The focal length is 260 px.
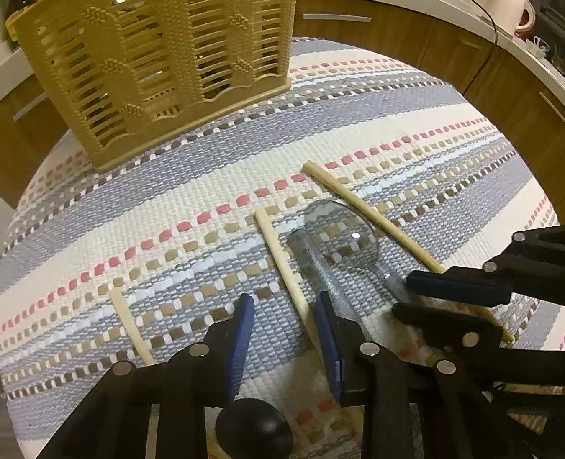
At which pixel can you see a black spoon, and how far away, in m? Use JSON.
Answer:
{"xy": [255, 428], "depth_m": 0.092}

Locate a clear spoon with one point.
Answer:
[340,233]

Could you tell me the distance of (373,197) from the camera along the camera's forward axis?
0.16 meters

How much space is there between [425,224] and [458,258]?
34 millimetres

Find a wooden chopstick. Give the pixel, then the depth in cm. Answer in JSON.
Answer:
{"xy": [282, 262], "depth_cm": 13.7}

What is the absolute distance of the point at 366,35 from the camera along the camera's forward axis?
14.83 inches

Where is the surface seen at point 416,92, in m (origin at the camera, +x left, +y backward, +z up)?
(-0.145, -0.224, 0.150)

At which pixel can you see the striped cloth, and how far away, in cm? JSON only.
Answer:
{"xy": [202, 179], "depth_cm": 16.1}

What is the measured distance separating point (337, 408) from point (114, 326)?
0.13m

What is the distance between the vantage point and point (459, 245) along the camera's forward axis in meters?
0.15

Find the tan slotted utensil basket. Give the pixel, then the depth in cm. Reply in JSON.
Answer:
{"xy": [160, 57], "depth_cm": 11.9}

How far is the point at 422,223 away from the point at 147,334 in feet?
0.59

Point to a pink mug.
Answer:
[510, 7]

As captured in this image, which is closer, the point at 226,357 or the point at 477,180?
the point at 226,357

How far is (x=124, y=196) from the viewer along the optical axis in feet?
0.50

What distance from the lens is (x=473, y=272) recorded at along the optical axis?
10.4 cm

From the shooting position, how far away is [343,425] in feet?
0.33

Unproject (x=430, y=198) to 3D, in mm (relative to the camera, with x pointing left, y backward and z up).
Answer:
(-107, -163, 23)

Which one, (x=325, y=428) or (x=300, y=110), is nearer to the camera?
(x=325, y=428)

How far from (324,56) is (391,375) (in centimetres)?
29.7

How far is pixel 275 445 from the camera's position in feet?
0.29

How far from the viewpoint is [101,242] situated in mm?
137

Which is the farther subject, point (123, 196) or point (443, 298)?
point (123, 196)
